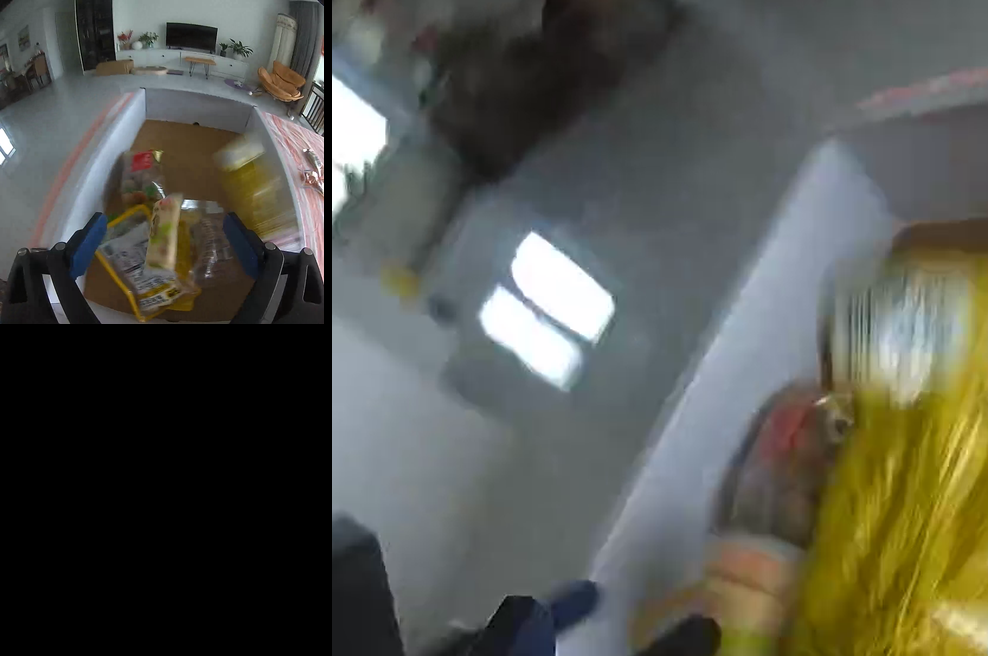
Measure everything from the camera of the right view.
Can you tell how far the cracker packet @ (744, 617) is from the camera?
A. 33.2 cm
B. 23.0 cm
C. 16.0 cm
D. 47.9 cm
A

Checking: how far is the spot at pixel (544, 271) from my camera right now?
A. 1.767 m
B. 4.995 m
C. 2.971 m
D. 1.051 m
C

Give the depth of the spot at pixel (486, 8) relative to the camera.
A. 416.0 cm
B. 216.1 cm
A

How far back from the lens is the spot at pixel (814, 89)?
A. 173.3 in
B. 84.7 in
B

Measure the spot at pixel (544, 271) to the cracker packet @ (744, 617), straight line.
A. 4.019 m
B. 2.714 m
B

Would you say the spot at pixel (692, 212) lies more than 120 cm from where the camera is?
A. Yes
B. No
A

